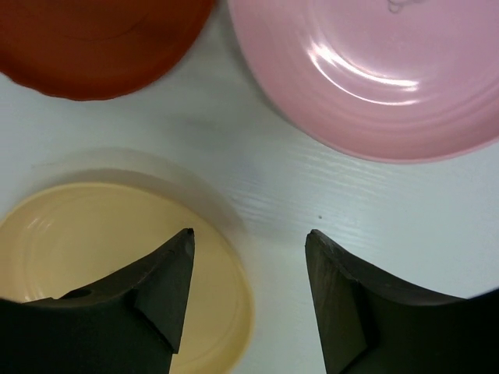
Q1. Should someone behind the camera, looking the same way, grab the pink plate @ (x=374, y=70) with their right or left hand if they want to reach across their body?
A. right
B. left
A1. B. left

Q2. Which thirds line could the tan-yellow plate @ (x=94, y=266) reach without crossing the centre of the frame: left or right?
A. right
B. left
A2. B. left

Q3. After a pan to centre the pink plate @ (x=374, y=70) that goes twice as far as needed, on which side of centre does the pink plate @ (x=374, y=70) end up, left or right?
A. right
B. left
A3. B. left

